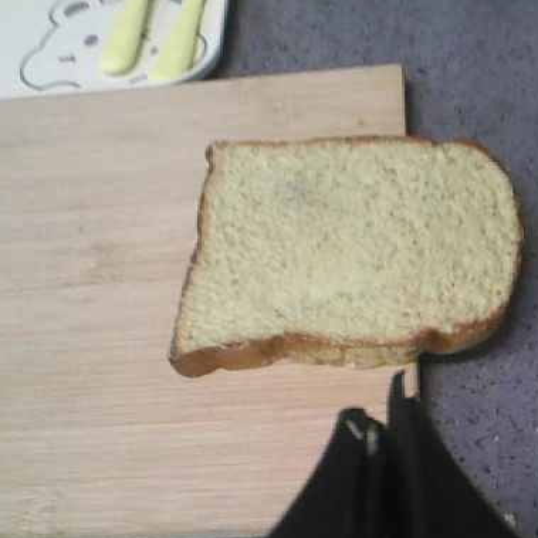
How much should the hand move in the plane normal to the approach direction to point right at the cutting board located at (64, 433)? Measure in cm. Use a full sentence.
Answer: In gripper coordinates, pointing the fingers straight at the cutting board located at (64, 433) calls for a shift of 12.7 centimeters to the left and 9.1 centimeters down.
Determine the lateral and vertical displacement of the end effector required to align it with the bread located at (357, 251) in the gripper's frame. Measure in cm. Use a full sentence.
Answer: To center the bread located at (357, 251) on the tool axis, the gripper moves 1.0 centimeters to the left and 2.5 centimeters down.
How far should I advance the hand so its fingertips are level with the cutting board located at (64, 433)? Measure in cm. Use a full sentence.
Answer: Measured along the approach axis, the fingertips are short of the cutting board located at (64, 433) by 14.2 centimeters.
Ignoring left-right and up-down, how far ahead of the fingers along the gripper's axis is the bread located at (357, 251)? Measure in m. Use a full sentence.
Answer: The bread located at (357, 251) lies ahead of the gripper tips, along the gripper axis, by 0.178 meters.
